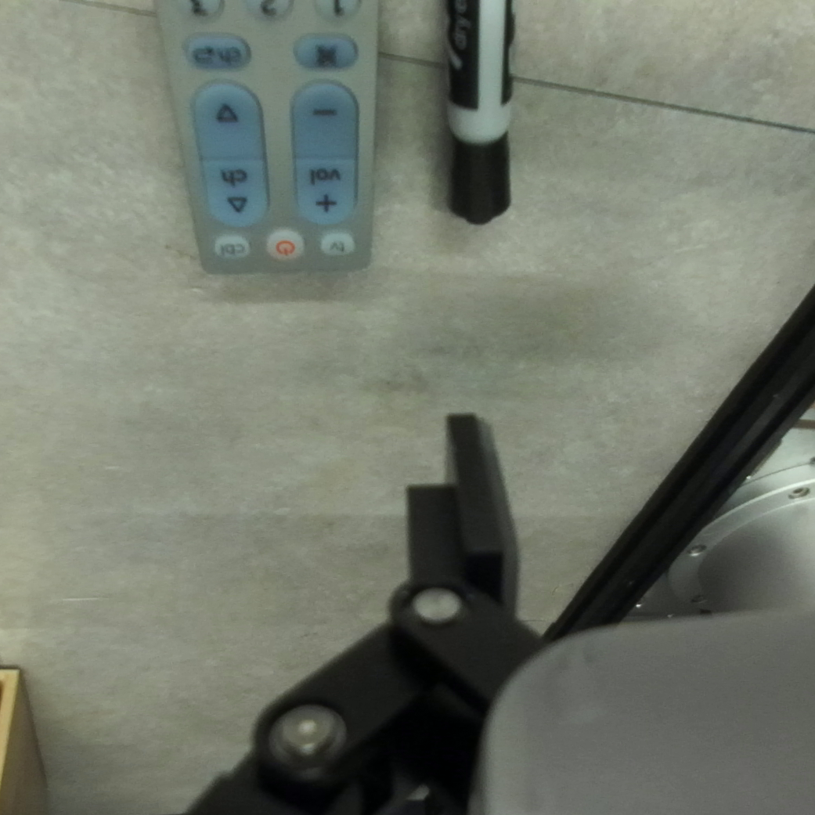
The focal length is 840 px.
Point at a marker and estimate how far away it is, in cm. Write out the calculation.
Pixel: (480, 66)
Edge pixels: (447, 112), (509, 111)
Size in the image = √((509 − 447)² + (112 − 111)²) = 62 px
Real size ≈ 1.6 cm
Distance from the camera = focal length × real size ÷ size in the image = 840 × 1.6 ÷ 62 = 21.7 cm
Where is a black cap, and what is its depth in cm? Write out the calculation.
Pixel: (480, 160)
Edge pixels: (478, 144), (480, 223)
Size in the image = √((480 − 478)² + (223 − 144)²) = 79 px
Real size ≈ 2.2 cm
Distance from the camera = focal length × real size ÷ size in the image = 840 × 2.2 ÷ 79 = 23.4 cm
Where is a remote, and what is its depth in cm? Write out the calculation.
Pixel: (271, 57)
Edge pixels: (180, 136), (373, 136)
Size in the image = 373 − 180 = 193 px
Real size ≈ 4.6 cm
Distance from the camera = focal length × real size ÷ size in the image = 840 × 4.6 ÷ 193 = 20.0 cm
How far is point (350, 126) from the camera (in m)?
0.200
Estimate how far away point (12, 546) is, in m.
0.355
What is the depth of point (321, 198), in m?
0.217
